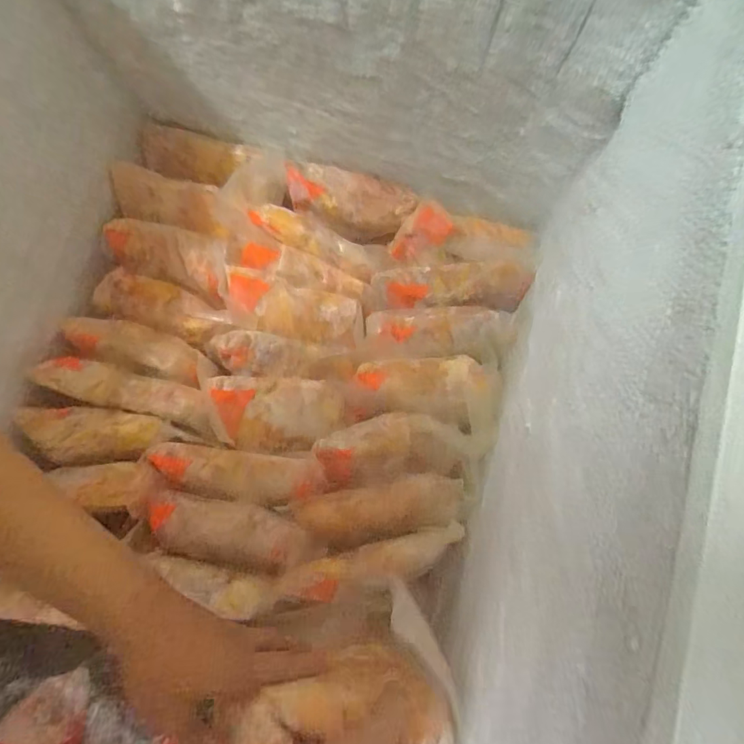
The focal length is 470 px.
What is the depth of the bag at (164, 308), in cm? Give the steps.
Edge pixels: (97, 284), (230, 330)
Physical span ≈ 17.2 cm
Span in the image = √((230 - 97)² + (330 - 284)²) = 141 px
Depth = focal length · physical span / span in the image = 470 · 17.2 / 141 = 57.3 cm
